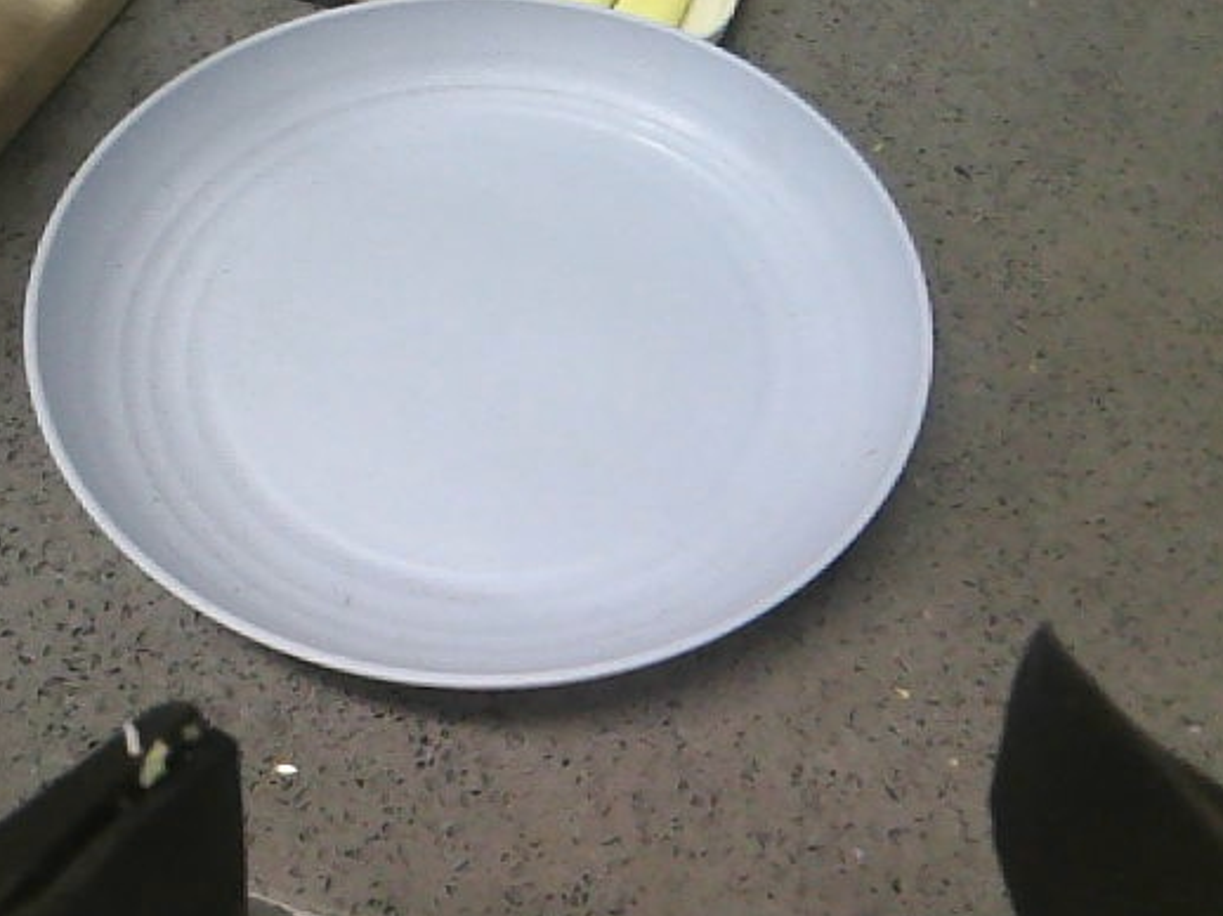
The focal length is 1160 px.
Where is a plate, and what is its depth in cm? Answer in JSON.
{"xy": [478, 334], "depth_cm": 32.1}
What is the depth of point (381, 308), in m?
0.324
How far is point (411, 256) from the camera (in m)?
0.334
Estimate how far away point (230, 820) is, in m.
0.114
